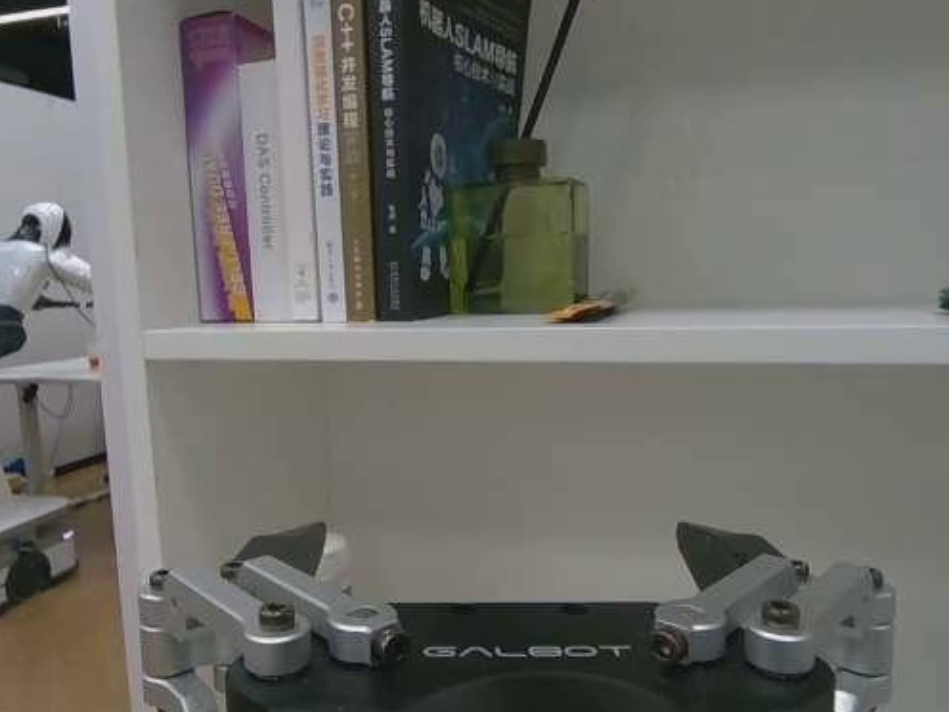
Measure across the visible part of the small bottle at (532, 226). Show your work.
Actual size ≈ 9.5 cm
Endpoints: (450, 226), (588, 226)
Size in pixels = 588 − 450 = 138 px
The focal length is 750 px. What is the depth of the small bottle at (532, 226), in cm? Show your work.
Depth = focal length × actual size / size in pixels = 750 × 9.5 / 138 = 51.6 cm
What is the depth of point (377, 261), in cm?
47.4
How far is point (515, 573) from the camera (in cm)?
67.7
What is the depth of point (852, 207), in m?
0.56
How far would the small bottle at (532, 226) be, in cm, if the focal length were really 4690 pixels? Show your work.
Depth = focal length × actual size / size in pixels = 4690 × 9.5 / 138 = 322.9 cm
